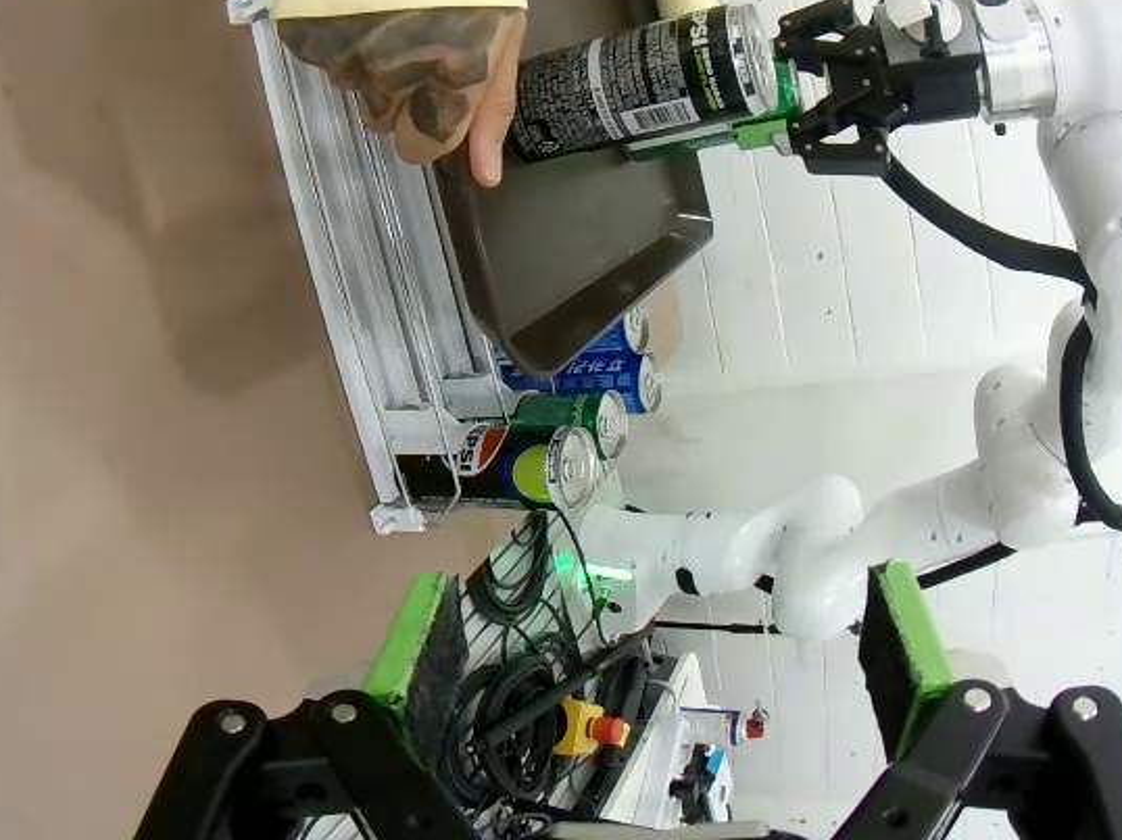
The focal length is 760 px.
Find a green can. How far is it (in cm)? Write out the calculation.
Pixel: (597, 411)
Edges: (525, 396), (625, 431)
Apparent size = sqrt((625 - 525)^2 + (431 - 396)^2) = 106 px
Physical size: about 7.8 cm
Depth = focal length * physical size / apparent size = 760 * 7.8 / 106 = 55.9 cm
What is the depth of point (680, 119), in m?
0.420
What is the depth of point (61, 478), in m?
0.318
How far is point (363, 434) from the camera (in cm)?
51.0
